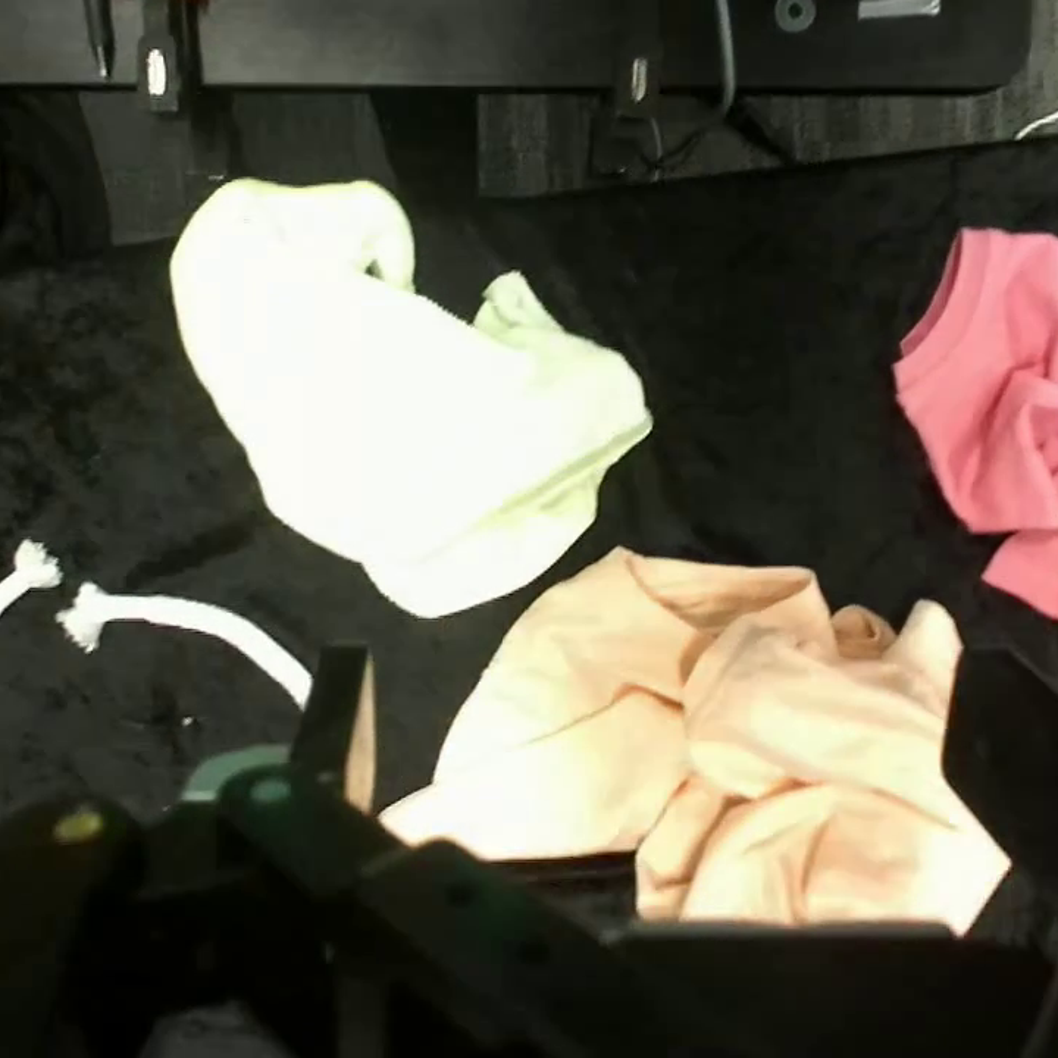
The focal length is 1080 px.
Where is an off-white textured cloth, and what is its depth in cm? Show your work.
Location: (432, 428)
Endpoints: (181, 238), (583, 530)
Apparent span = √((583 - 181)² + (530 - 238)²) = 497 px
Real span ≈ 23.9 cm
Distance = focal length × real span / apparent span = 1080 × 23.9 / 497 = 51.9 cm
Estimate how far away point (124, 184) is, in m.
1.410
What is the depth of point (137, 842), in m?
0.107
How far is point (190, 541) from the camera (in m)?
0.555
